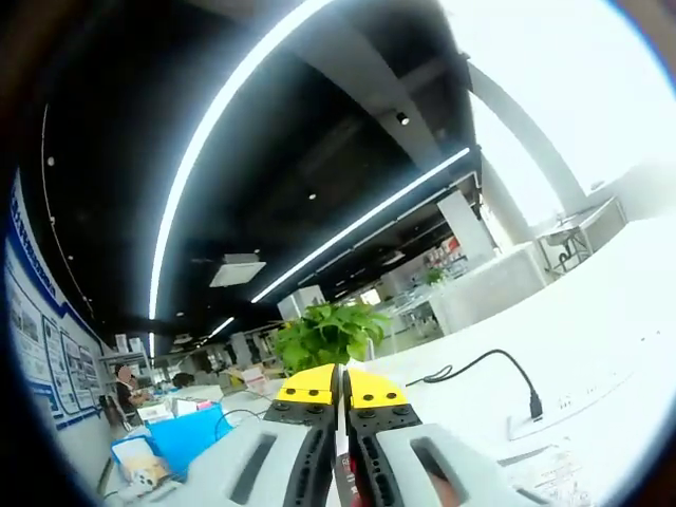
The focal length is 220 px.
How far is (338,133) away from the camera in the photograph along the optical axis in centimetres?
225.6

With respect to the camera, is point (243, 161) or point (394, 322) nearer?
point (243, 161)

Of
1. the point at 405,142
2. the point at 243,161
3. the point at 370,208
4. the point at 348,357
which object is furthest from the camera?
the point at 370,208

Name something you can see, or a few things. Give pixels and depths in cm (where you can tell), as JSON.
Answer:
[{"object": "black cable", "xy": [536, 407]}, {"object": "green leafy plant", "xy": [327, 333], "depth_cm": 60.0}]

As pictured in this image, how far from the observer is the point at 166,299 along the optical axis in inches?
135.63

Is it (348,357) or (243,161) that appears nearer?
(348,357)

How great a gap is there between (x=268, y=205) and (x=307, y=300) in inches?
121.86

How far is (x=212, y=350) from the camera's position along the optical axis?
15.360ft

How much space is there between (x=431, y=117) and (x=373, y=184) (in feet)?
4.548

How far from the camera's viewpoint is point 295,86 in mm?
1519

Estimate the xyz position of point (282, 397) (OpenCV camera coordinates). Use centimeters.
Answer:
(-2.6, 5.3, 7.1)

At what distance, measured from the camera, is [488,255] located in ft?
14.179

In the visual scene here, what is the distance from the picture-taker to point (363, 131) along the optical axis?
2354 mm

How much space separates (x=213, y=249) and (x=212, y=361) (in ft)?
11.071

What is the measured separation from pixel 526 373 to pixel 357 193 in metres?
3.401

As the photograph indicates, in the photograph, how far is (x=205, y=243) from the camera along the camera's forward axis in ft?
9.376

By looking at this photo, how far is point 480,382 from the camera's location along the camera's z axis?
0.337 metres

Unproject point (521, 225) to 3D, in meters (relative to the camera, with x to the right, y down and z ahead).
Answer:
(3.181, -0.658, 3.284)
